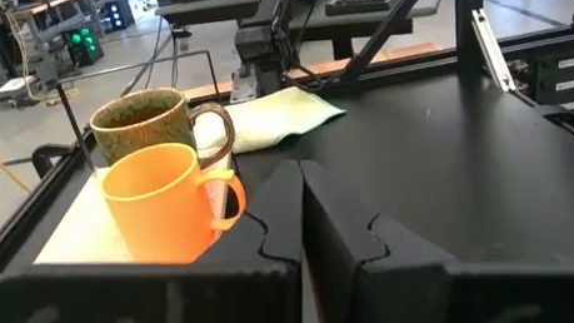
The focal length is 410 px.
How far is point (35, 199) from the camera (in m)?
0.576
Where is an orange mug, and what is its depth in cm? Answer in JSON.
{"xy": [173, 237], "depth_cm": 32.8}
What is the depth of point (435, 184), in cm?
44.2
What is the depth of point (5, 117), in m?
3.383
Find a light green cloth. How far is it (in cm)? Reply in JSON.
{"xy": [283, 114], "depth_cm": 63.5}
